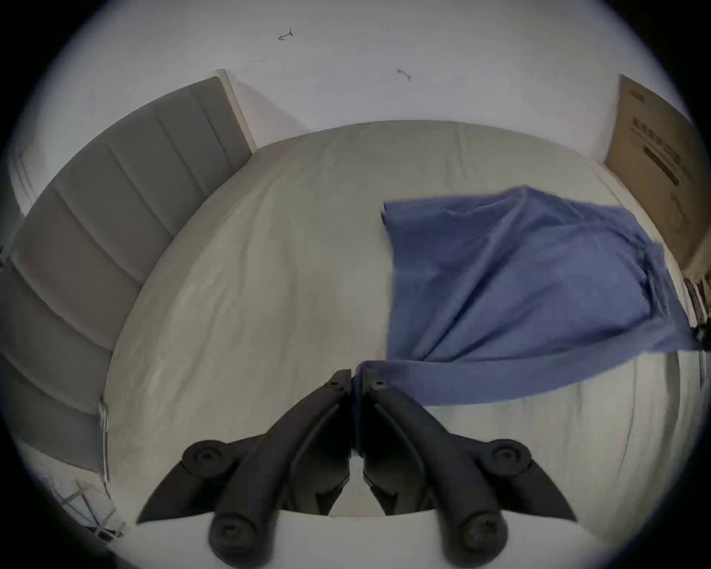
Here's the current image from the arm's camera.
Estimate the distance between the camera and the blue shirt at pixel <511, 278>. Answer in a sentence. -> In this image, the depth of the blue shirt at pixel <511, 278> is roughly 18.0 centimeters.
Estimate the camera's range to pixel <273, 193>. Answer in a sentence. -> In this image, the depth of pixel <273, 193> is roughly 34.9 centimeters.
Checking: how far is the blue shirt at pixel <511, 278> from pixel <457, 399>? Answer in a sentence. -> Taking depth into account, the blue shirt at pixel <511, 278> and pixel <457, 399> are 13.5 centimeters apart.
What distance separates pixel <352, 105> from the camera? Answer in a sentence. -> Pixel <352, 105> sits 52.3 centimeters from the camera.
Which is farther from the spot the photo was taken from, pixel <447, 129> or pixel <457, 399>? Answer in a sentence. -> Of the pair pixel <447, 129> and pixel <457, 399>, the one farther out is pixel <447, 129>.
which is nearer, pixel <399, 155> or pixel <470, 256>
Answer in a sentence. -> Of pixel <470, 256> and pixel <399, 155>, the one nearer the lens is pixel <470, 256>.
What is the depth value of pixel <422, 156>? Answer in a sentence. -> By my estimate, pixel <422, 156> is 33.9 centimeters from the camera.
